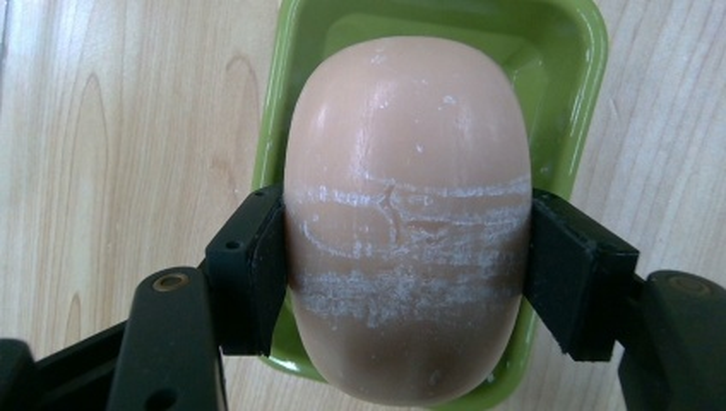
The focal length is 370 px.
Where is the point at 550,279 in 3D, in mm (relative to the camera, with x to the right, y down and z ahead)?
(37, 15, 73)

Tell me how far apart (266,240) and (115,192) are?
0.12 metres

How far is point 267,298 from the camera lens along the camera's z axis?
0.07 m

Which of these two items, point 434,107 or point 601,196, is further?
point 601,196

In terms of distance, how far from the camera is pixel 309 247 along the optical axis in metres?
0.07

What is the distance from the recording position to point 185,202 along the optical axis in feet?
0.50

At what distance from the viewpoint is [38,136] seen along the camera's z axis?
0.517ft

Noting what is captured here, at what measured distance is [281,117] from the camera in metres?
0.11

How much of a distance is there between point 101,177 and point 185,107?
4.9 centimetres

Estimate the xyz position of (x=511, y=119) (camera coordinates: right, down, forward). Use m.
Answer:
(0.028, -0.017, 0.071)

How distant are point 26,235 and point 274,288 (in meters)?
0.16

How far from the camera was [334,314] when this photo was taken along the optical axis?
0.244 feet

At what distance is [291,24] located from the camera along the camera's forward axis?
0.10 meters

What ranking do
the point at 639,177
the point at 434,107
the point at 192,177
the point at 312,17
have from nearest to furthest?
the point at 434,107, the point at 312,17, the point at 639,177, the point at 192,177

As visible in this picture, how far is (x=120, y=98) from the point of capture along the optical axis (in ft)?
0.49

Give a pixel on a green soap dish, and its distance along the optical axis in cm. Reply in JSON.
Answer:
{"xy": [295, 52], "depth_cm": 10.7}

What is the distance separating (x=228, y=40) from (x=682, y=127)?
0.546ft

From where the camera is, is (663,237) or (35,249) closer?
(663,237)
